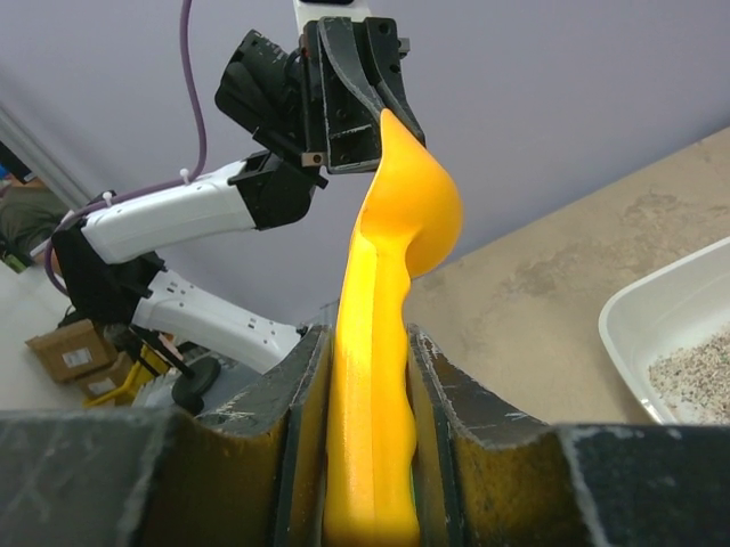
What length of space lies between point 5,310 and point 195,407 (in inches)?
89.57

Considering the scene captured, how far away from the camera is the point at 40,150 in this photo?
2.294 feet

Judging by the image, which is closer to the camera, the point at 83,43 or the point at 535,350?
the point at 535,350

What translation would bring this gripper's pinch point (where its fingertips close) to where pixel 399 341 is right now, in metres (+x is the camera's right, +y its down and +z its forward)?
(0.009, 0.000, -0.020)

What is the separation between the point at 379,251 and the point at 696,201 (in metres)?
0.683

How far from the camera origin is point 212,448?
0.042 m

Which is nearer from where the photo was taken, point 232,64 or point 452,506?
point 452,506

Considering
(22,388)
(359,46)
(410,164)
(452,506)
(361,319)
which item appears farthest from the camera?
(22,388)

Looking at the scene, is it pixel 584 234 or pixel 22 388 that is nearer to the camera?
pixel 584 234

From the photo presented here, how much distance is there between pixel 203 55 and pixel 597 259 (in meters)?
0.647

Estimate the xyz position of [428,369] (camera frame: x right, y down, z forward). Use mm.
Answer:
(12, 20, 102)

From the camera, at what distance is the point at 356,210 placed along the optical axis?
0.808 metres

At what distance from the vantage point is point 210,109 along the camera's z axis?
68.4cm

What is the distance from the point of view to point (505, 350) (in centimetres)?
61.7

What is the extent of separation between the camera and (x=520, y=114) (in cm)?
73.3

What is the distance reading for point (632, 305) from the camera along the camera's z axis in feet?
1.614

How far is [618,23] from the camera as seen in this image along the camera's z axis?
2.199ft

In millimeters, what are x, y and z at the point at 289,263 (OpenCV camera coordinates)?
(-162, -32, 860)

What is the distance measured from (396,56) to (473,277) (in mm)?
520

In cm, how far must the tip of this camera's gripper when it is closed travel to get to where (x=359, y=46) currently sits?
22.5

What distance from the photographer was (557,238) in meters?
0.736

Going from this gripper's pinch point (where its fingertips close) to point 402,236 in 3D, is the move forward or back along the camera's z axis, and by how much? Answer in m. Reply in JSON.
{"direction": "forward", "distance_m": 0.021}

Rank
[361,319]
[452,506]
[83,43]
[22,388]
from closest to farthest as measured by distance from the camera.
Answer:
[452,506] → [361,319] → [83,43] → [22,388]

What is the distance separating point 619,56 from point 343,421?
805 mm

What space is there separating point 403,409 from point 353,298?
42mm

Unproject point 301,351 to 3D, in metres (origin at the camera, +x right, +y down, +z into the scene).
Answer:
(-0.018, 0.018, 0.115)

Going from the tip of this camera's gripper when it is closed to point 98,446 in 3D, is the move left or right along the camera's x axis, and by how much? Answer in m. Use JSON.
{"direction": "left", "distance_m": 0.019}
